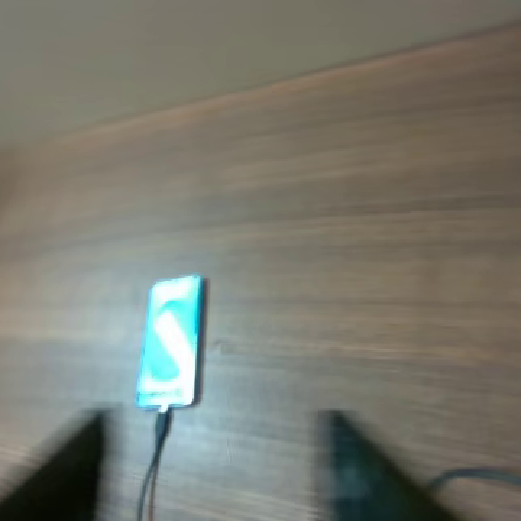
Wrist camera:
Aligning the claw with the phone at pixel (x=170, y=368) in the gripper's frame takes 5.7 cm to the left and 24.2 cm down.
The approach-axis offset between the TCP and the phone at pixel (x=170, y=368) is 33.5 cm.
